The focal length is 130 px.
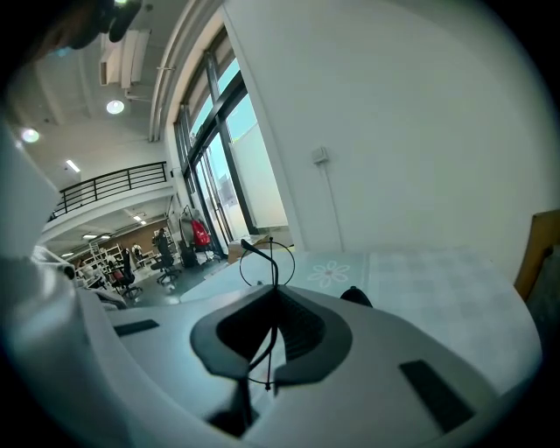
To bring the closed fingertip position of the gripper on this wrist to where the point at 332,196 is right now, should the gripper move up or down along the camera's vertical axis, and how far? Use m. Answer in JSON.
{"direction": "up", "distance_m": 0.212}

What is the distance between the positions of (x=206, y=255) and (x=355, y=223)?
3.09m

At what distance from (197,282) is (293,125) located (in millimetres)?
2956

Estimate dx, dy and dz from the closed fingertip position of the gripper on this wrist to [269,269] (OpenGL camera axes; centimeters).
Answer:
(-3.9, -17.7, -52.3)

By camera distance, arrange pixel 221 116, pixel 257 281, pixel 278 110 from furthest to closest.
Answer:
1. pixel 221 116
2. pixel 278 110
3. pixel 257 281

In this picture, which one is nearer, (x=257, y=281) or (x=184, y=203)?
(x=257, y=281)

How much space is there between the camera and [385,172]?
536mm

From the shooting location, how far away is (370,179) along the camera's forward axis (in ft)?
1.96

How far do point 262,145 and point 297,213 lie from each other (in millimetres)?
937

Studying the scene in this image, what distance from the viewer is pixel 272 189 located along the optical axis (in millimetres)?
1498

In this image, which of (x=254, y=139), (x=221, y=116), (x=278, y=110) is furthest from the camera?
(x=221, y=116)

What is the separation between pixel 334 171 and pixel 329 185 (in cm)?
8.4

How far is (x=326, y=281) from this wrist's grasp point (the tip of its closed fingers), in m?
0.39

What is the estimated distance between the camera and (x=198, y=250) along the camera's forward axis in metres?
2.78

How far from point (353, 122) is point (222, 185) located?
83.11 inches

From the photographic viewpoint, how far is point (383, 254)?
0.43m

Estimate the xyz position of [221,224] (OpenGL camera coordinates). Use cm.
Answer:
(-117.5, -4.2, -261.6)

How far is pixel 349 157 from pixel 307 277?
647 millimetres

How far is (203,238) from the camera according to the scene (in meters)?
2.65

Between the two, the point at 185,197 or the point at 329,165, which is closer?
the point at 329,165

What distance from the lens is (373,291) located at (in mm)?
299

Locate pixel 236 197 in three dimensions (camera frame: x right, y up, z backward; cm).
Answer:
(-62.3, 37.6, -190.1)

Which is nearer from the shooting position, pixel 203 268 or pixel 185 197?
pixel 203 268

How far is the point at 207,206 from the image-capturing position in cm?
294.5

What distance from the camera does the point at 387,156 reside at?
503 mm

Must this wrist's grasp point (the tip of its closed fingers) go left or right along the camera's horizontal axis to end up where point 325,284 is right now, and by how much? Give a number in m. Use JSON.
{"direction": "right", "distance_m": 0.163}

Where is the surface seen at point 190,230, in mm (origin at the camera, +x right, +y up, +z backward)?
(-1991, -184, -2661)
